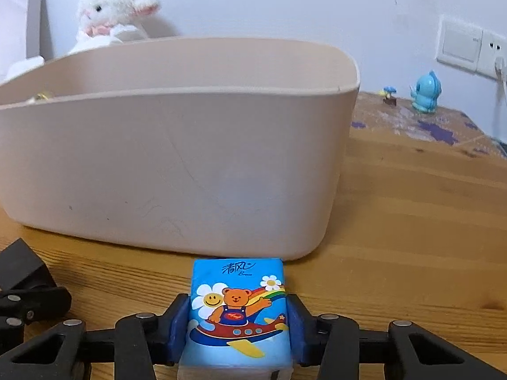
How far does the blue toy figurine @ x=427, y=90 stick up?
2.4 inches.
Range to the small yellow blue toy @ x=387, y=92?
19.1 inches.
